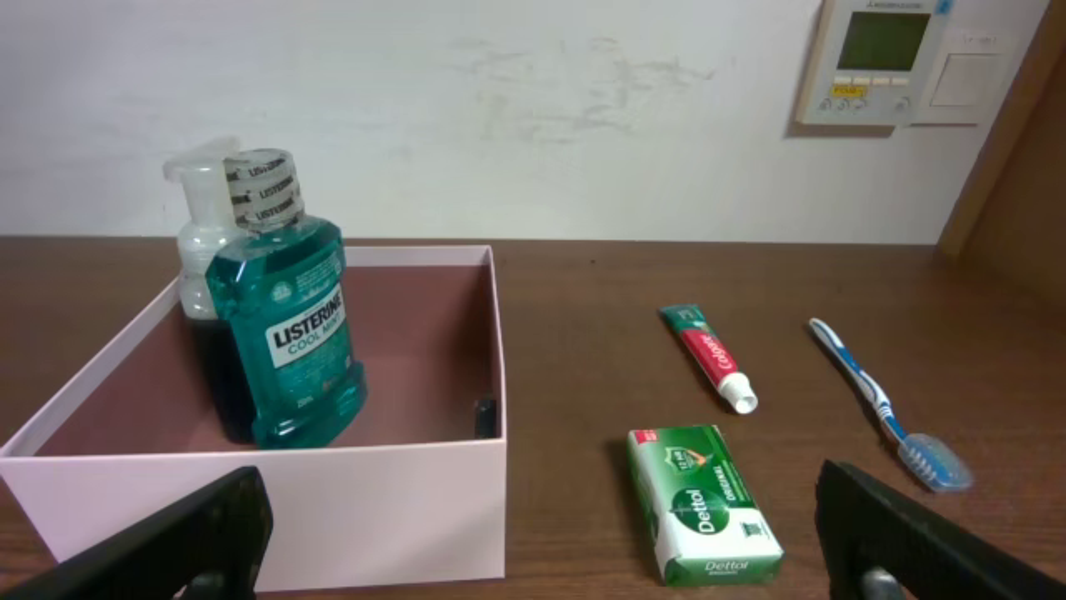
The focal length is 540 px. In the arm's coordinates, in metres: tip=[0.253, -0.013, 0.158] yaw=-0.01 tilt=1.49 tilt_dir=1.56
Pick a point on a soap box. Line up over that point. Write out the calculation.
Soap box: pixel (712, 535)
Going straight down, the gripper lands: below the image
Offset right in the image ≈ 0.092 m
Offset up in the image ≈ 0.103 m
Image right, in the arm's axes = (cos(yaw), sin(yaw)) = (cos(-0.01), sin(-0.01)) = (1.000, -0.010)
Image up, in the arm's axes = (-sin(yaw), cos(yaw)) = (0.010, 1.000)
Move = offset right · image right + offset up · image up = 0.092 · (1.000, -0.010) + 0.103 · (0.010, 1.000) = (0.093, 0.102) m
New position = tip + move = (0.253, -0.013) + (0.093, 0.102) = (0.346, 0.089) m
Length of the move = √(0.093² + 0.102²) = 0.138 m
Lined up before the move (within 0.02 m)? 0.138 ≥ 0.02, so no
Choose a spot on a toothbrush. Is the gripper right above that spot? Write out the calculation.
Toothbrush: pixel (938, 467)
Going straight down, the gripper lands: below the image
Offset right in the image ≈ 0.249 m
Offset up in the image ≈ 0.166 m
Image right, in the arm's axes = (cos(yaw), sin(yaw)) = (cos(-0.01), sin(-0.01)) = (1.000, -0.010)
Image up, in the arm's axes = (-sin(yaw), cos(yaw)) = (0.010, 1.000)
Move = offset right · image right + offset up · image up = 0.249 · (1.000, -0.010) + 0.166 · (0.010, 1.000) = (0.251, 0.164) m
New position = tip + move = (0.253, -0.013) + (0.251, 0.164) = (0.504, 0.151) m
Length of the move = √(0.251² + 0.164²) = 0.300 m
Lined up (within 0.02 m)? 0.300 ≥ 0.02, so no
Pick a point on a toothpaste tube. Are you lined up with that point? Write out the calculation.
Toothpaste tube: pixel (683, 315)
Going straight down, the gripper lands: below the image
Offset right in the image ≈ 0.137 m
Offset up in the image ≈ 0.332 m
Image right, in the arm's axes = (cos(yaw), sin(yaw)) = (cos(-0.01), sin(-0.01)) = (1.000, -0.010)
Image up, in the arm's axes = (-sin(yaw), cos(yaw)) = (0.010, 1.000)
Move = offset right · image right + offset up · image up = 0.137 · (1.000, -0.010) + 0.332 · (0.010, 1.000) = (0.140, 0.331) m
New position = tip + move = (0.253, -0.013) + (0.140, 0.331) = (0.393, 0.318) m
Length of the move = √(0.140² + 0.331²) = 0.359 m
Lined up (within 0.02 m)? 0.359 ≥ 0.02, so no
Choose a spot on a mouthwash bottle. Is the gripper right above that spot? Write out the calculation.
Mouthwash bottle: pixel (275, 272)
Going straight down, the gripper lands: below the image
Offset right in the image ≈ -0.123 m
Offset up in the image ≈ 0.168 m
Image right, in the arm's axes = (cos(yaw), sin(yaw)) = (cos(-0.01), sin(-0.01)) = (1.000, -0.010)
Image up, in the arm's axes = (-sin(yaw), cos(yaw)) = (0.010, 1.000)
Move = offset right · image right + offset up · image up = -0.123 · (1.000, -0.010) + 0.168 · (0.010, 1.000) = (-0.121, 0.169) m
New position = tip + move = (0.253, -0.013) + (-0.121, 0.169) = (0.132, 0.156) m
Length of the move = √((-0.121)² + 0.169²) = 0.208 m
Lined up (within 0.02 m)? 0.208 ≥ 0.02, so no
